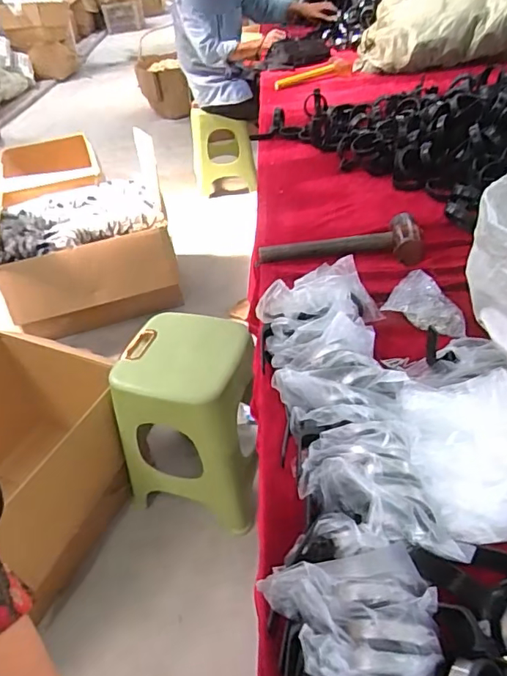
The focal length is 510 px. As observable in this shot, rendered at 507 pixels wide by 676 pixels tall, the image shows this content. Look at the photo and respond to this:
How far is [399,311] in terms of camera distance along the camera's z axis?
79.6cm

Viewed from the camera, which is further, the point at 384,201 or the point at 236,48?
the point at 236,48

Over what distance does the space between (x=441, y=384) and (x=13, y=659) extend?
0.544 meters

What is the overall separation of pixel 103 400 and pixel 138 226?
916 mm

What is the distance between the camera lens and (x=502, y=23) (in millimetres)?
1899

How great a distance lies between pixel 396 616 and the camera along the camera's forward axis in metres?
0.389

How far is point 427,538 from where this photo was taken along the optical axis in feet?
1.456

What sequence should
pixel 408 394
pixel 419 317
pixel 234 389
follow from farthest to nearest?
pixel 234 389, pixel 419 317, pixel 408 394

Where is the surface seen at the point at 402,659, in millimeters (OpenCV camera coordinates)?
(107, 232, 368)

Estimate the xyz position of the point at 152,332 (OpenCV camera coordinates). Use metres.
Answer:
(-0.251, -0.014, 1.272)

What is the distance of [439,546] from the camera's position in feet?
1.451

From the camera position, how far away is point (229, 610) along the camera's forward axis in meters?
1.173

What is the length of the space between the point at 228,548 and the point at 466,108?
121.7 centimetres

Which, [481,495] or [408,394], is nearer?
[481,495]

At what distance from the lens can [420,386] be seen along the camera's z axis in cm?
65.4

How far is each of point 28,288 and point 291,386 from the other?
1506 mm

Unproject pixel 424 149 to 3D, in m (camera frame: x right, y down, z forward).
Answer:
(0.392, -0.432, 1.171)

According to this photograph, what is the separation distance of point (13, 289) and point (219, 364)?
1047mm

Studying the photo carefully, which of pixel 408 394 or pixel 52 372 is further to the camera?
pixel 52 372

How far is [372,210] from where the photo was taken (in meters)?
1.108

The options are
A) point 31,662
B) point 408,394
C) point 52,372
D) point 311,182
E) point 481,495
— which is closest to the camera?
point 31,662

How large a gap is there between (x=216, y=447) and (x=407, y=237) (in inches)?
25.97

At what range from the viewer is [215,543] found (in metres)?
1.292
